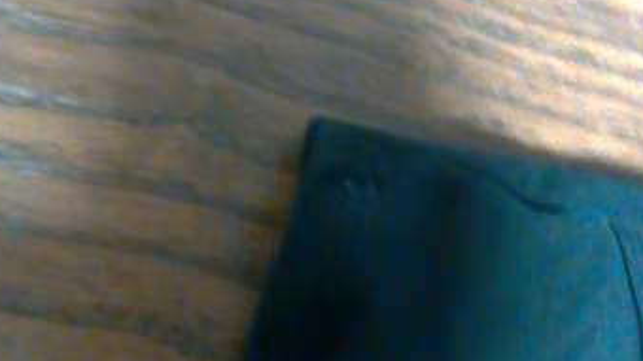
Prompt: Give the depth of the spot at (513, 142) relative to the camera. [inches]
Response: ~5 in

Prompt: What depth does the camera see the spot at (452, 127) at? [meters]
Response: ~0.11 m

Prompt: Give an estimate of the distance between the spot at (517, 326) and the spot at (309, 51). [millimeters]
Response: ~62 mm

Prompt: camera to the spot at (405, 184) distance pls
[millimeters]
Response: ~109 mm

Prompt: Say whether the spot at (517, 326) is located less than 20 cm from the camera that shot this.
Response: yes

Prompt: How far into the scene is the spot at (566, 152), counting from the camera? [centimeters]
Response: ~12 cm

